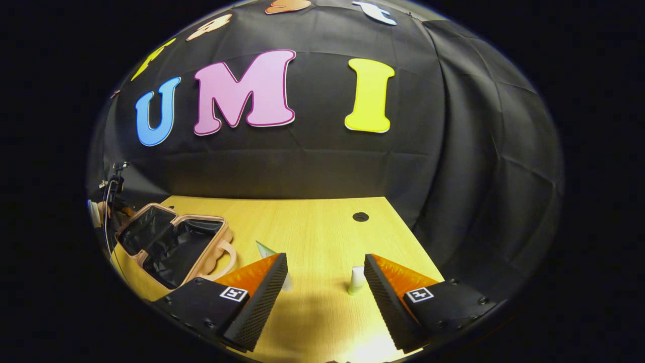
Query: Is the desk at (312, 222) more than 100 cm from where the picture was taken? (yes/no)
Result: No
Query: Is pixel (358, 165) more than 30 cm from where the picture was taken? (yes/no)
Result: Yes
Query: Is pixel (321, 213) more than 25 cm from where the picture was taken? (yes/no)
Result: Yes
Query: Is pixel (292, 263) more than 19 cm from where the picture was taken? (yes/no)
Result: Yes
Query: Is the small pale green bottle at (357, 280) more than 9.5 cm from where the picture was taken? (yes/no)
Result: Yes
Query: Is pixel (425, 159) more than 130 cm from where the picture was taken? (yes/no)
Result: No
